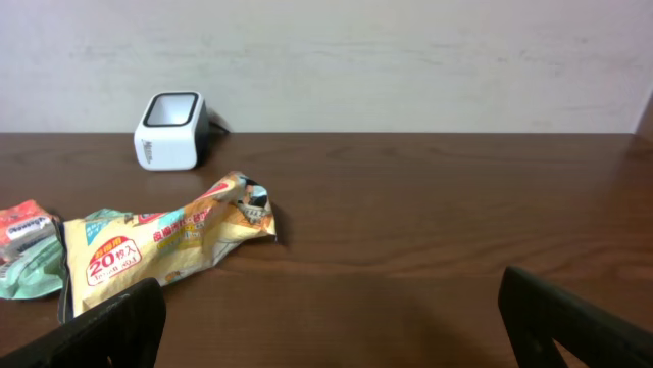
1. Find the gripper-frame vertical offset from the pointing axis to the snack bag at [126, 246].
The TCP, moving up or down in gripper coordinates to center on the snack bag at [126, 246], needs to go 3.1 in down.
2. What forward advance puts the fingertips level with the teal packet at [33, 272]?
Roughly 6.2 in ahead of the tips.
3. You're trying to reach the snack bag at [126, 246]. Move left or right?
Going by the photo, left.
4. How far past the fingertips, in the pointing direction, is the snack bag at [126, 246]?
That'd be 5.4 in.
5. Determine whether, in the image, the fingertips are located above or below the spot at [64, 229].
The fingertips appear below the spot at [64, 229] in the image.
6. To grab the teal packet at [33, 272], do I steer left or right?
I'd say left.
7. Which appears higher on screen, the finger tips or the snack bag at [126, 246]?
In the photo, the snack bag at [126, 246] appears higher than the finger tips.
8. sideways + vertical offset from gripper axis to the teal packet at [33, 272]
The gripper should go 10.2 in left and 4.8 in down.
